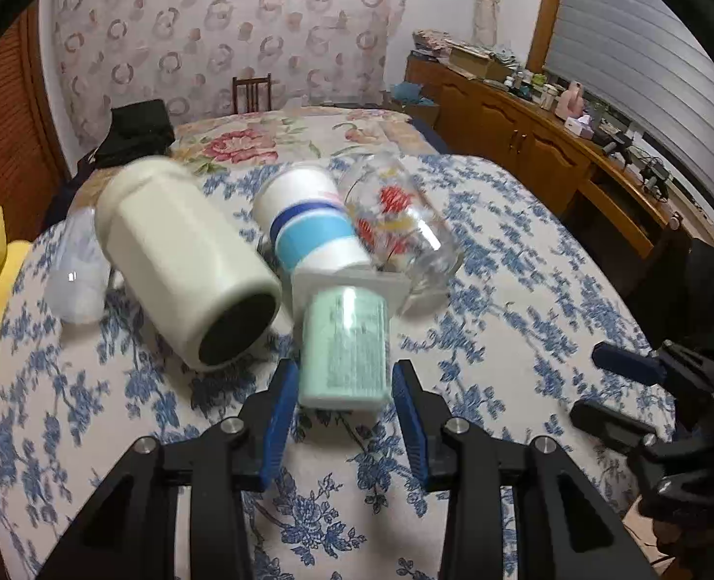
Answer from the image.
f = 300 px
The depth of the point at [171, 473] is 5.9 cm.
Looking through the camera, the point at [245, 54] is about 130.1 cm away.
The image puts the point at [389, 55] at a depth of 160.2 cm.
